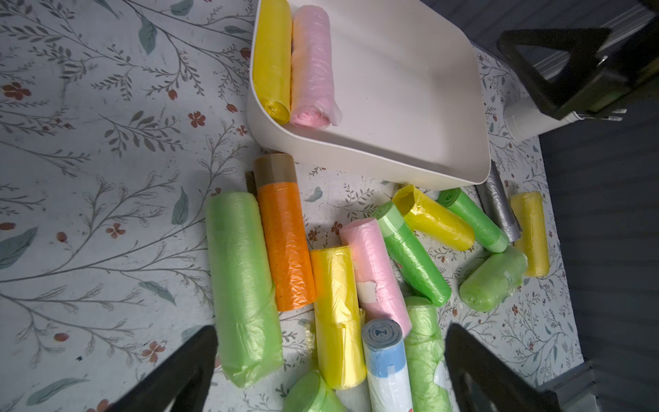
Ignoring left-right and up-down, how far ahead of the fingers along the tool axis is the orange roll located at 284,242? Measure in cm.
Answer: Around 12.5 centimetres to go.
Ignoring left-right and up-down, how far ahead of the fingers along the tool axis is the light green roll located at 242,286? Measure in cm.
Answer: Around 8.4 centimetres to go.
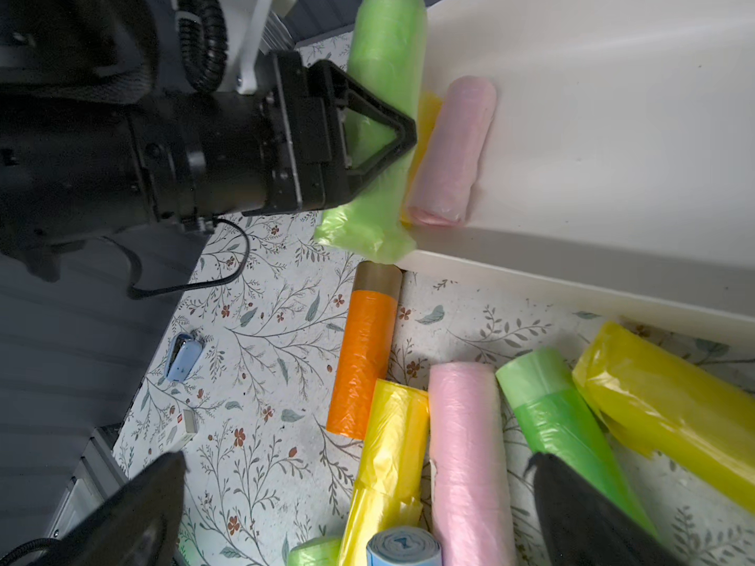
Ignoring left-right and up-down, how far ahead of the fingers along the tool axis is the pink roll located at 454,151? Measure in cm.
Answer: Around 26.8 centimetres to go.
Ignoring left-right and up-down, how far ahead of the fingers along the tool axis is the green roll located at 386,48? Measure in cm.
Answer: Around 18.3 centimetres to go.
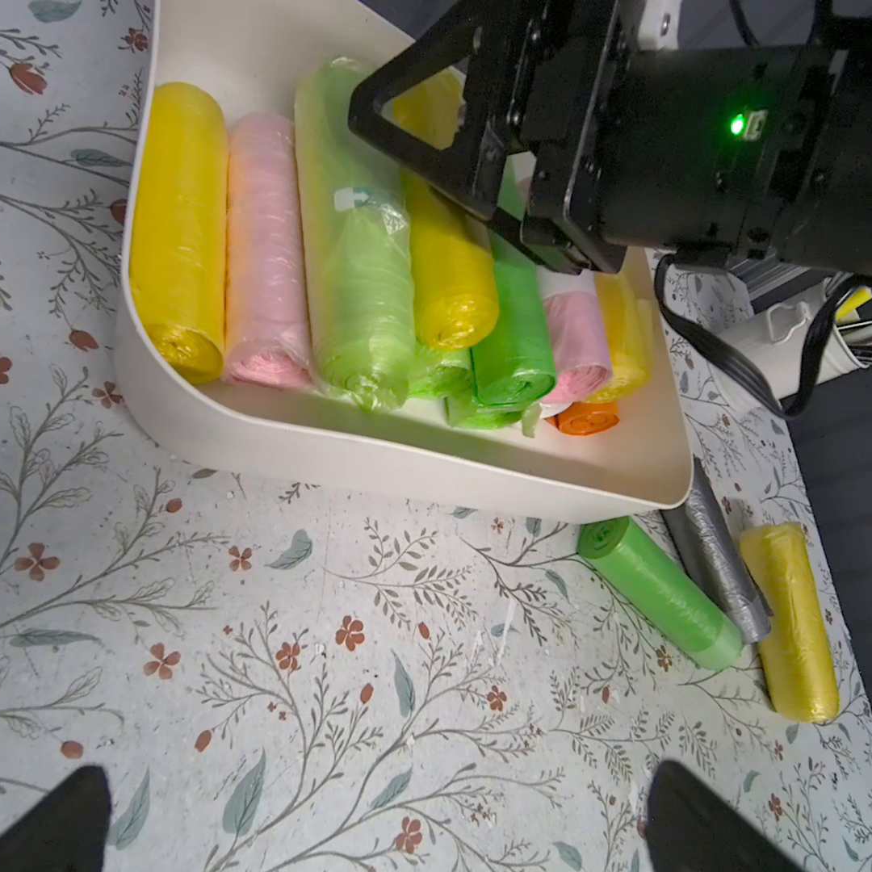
Ignoring left-right and up-down, how far ahead of the fingers along the tool axis is the small white label located at 356,199? Measure in cm.
Answer: Around 20.7 centimetres to go.
Ignoring left-right and up-down, how far ahead of the fingers along the tool axis is the green roll located at 660,593? Measure in cm.
Answer: Around 24.6 centimetres to go.
